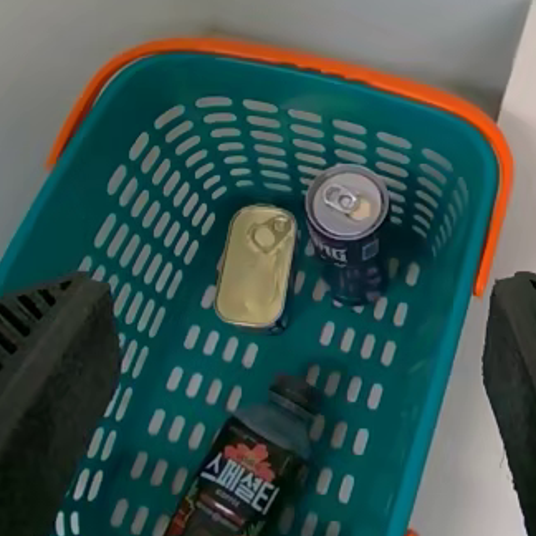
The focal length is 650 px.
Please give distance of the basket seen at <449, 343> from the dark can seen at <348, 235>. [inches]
Roughly 4.4 in

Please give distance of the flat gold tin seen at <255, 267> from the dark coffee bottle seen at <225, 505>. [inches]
Roughly 7.0 in

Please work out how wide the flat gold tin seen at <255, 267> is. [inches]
Roughly 2.3 in

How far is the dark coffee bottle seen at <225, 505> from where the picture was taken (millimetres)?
Roughly 436 mm

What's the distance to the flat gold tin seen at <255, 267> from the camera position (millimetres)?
Roughly 518 mm

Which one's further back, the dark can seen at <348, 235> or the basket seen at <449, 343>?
The dark can

